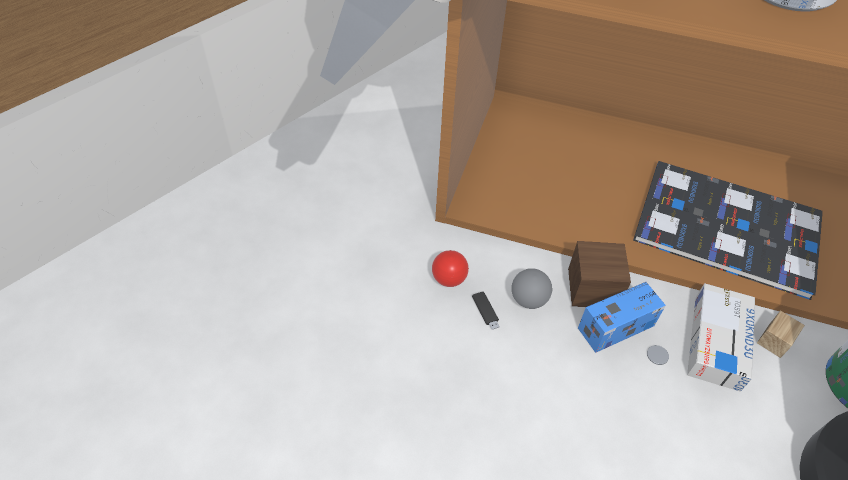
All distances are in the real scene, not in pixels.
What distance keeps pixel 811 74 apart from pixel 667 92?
143 millimetres

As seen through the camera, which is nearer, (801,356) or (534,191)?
(801,356)

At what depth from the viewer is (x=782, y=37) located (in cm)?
46.8

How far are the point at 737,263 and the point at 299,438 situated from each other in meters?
0.46

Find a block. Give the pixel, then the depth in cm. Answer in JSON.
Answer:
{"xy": [780, 334], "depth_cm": 62.3}

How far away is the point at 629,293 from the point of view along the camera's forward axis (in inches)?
24.79

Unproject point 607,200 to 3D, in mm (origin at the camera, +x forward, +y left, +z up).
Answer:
(741, -203, 44)

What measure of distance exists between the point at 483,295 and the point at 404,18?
47.3cm

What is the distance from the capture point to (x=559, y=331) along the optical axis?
646 millimetres

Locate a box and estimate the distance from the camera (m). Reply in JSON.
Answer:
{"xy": [722, 337], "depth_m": 0.616}

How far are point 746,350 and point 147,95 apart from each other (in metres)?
0.65

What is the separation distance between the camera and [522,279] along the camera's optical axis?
2.099ft

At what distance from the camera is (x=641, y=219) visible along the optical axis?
2.339 feet

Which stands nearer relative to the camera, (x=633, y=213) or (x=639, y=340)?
(x=639, y=340)

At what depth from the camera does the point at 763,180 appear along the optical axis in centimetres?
76.7

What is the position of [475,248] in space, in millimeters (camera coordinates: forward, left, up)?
(707, -54, -9)

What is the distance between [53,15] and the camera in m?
2.24

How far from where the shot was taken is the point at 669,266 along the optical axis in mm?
686
